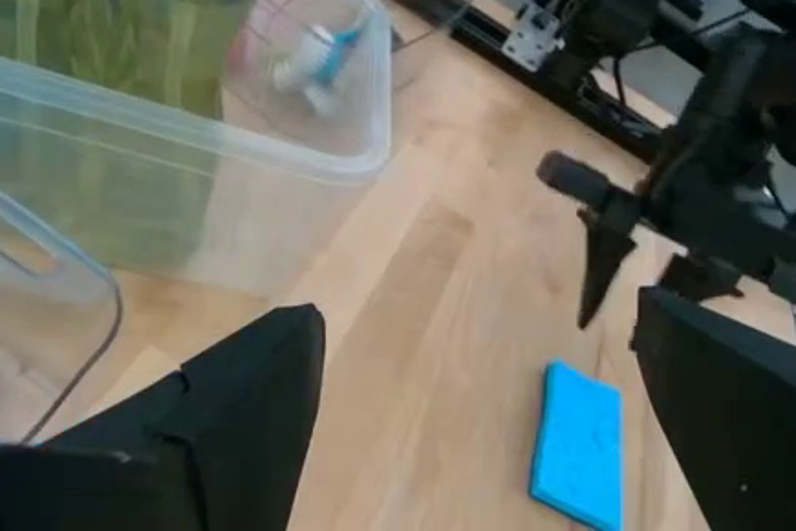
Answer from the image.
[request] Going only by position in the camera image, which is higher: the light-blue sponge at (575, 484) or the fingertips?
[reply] the fingertips
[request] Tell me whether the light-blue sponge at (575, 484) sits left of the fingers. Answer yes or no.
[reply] no
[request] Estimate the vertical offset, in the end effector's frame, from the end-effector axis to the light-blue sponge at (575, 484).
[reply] 9.6 in down
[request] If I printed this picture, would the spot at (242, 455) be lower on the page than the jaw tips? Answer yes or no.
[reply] yes
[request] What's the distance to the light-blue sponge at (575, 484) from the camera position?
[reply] about 15.0 in
